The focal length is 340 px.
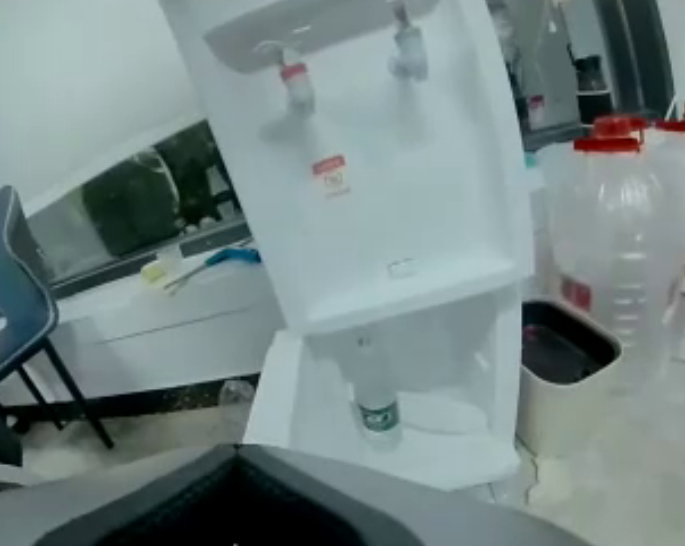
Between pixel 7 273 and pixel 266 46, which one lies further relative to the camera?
pixel 7 273

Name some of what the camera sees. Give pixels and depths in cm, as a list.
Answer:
- small bottle (379, 415): 53.6 cm

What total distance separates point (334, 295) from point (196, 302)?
0.49 metres

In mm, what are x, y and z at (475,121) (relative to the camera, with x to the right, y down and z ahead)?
(142, -155, 346)

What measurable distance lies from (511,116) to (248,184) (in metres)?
0.27

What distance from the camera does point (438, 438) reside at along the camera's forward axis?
1.887ft

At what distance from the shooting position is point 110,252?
129.3cm

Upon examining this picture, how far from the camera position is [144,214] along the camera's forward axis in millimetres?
1240

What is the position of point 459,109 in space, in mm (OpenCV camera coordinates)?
(126, -166, 344)

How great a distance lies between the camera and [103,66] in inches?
31.96

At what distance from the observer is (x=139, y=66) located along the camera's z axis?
83.3 centimetres

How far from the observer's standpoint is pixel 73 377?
0.83m

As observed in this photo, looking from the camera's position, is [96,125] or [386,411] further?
[96,125]

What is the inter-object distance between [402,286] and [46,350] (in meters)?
0.87

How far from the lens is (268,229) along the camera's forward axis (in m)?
0.35

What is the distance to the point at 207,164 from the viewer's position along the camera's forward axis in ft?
3.88

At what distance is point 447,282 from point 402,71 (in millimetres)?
226

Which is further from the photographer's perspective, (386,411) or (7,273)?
(7,273)
